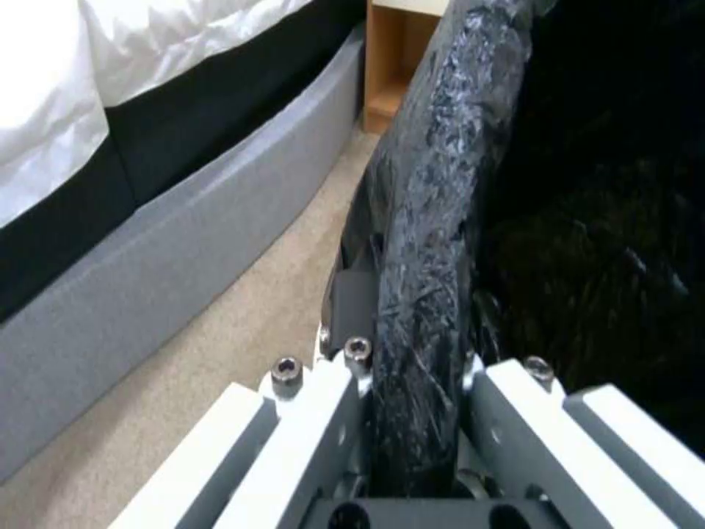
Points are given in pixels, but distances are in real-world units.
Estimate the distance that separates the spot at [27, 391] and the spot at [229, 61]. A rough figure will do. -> 468 mm
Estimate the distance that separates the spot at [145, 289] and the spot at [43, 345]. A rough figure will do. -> 136 mm
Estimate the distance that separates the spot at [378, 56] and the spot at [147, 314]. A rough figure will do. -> 774 mm
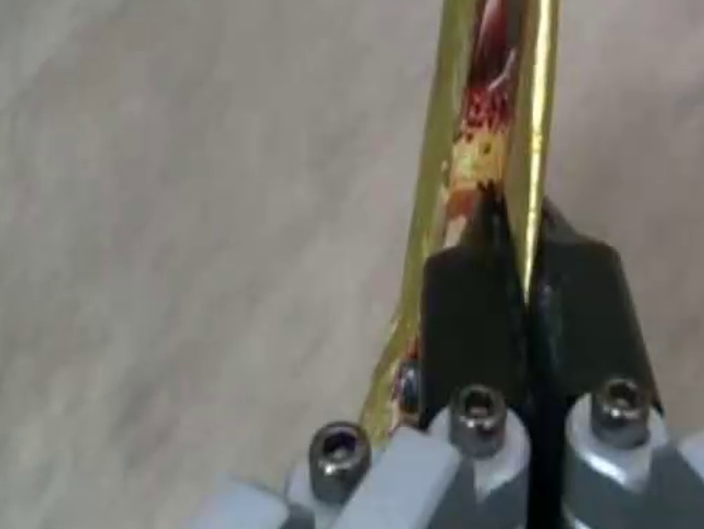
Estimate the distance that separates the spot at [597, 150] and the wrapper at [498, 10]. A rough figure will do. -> 110 mm
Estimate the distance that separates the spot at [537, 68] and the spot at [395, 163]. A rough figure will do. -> 139 mm
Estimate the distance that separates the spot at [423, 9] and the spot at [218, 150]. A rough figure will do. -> 95 mm
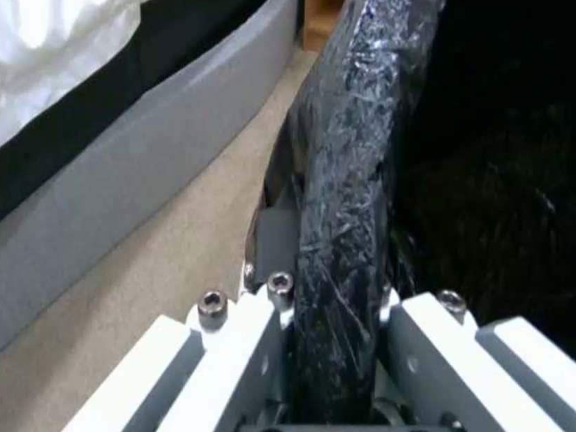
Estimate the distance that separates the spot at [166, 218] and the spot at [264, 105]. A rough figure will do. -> 402 mm
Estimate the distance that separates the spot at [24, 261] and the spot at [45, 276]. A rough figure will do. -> 45 mm
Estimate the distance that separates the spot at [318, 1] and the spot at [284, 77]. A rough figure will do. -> 277 mm
